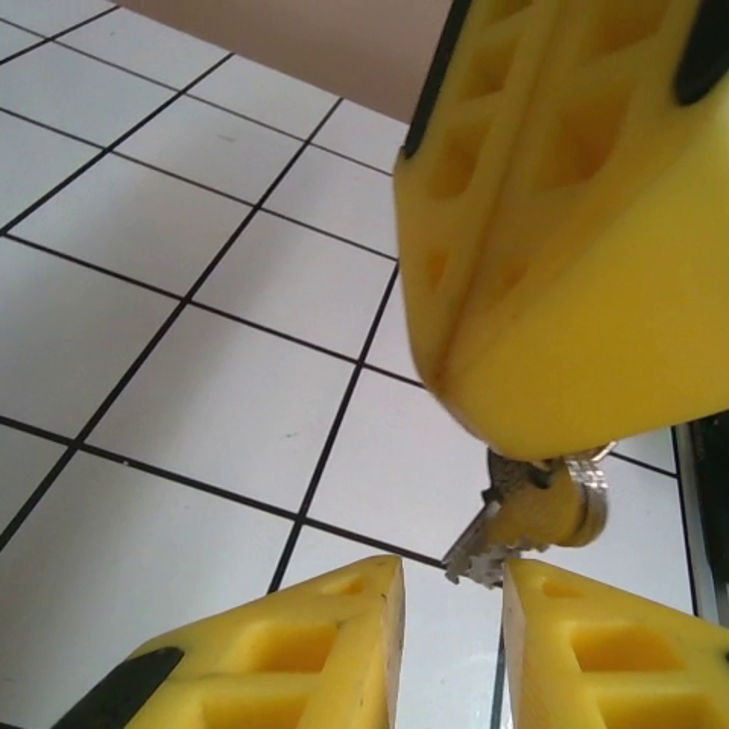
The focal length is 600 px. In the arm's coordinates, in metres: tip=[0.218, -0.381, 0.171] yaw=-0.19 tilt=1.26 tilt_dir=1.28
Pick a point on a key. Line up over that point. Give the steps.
Key: pixel (541, 504)
Going straight down, the gripper lands at: (454, 586)
Error right in the picture ≈ 0.002 m
Error up in the picture ≈ -0.001 m
Picture right, in the arm's axes = (cos(yaw), sin(yaw)) = (cos(-0.19), sin(-0.19)) = (0.982, -0.189)
Picture up, in the arm's axes = (-sin(yaw), cos(yaw)) = (0.189, 0.982)
Move = error right * picture right + error up * picture up = 0.002 * (0.982, -0.189) + (-0.001) * (0.189, 0.982) = (0.002, -0.001) m
New position = tip + move = (0.218, -0.381) + (0.002, -0.001) = (0.220, -0.382) m
Length of the move = sqrt(0.002^2 + (-0.001)^2) = 0.002 m
Lined up before moving (within 0.02 m)? 0.002 < 0.02, so yes
